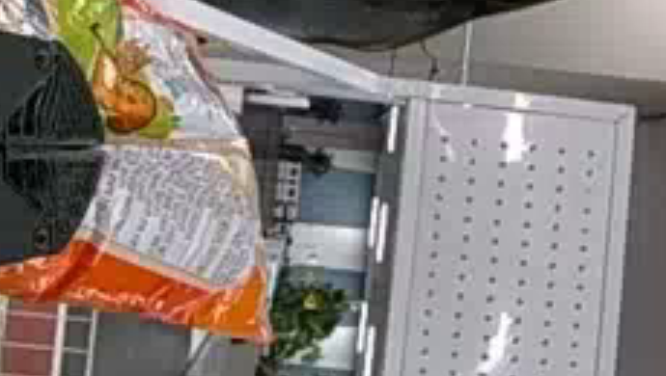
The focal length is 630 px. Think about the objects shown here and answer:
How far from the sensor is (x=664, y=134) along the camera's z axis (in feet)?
9.165

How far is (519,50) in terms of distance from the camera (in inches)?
84.02

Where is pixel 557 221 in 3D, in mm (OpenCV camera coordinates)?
(189, 27, 538)

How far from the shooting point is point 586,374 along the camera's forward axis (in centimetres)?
55.3

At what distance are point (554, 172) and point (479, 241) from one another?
0.088m

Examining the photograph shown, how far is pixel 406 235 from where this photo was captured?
0.531 metres

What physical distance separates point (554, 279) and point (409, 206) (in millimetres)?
138

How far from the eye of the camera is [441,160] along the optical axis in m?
0.532

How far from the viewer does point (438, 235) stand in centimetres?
53.3

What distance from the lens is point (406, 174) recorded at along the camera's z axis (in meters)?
0.528

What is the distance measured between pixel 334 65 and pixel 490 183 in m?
0.173

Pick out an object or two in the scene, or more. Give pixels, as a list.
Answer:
- orange bag (178, 224)

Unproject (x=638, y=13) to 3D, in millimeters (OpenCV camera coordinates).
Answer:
(1057, -609, 2162)

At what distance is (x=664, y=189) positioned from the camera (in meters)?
2.777

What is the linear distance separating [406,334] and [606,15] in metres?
1.978
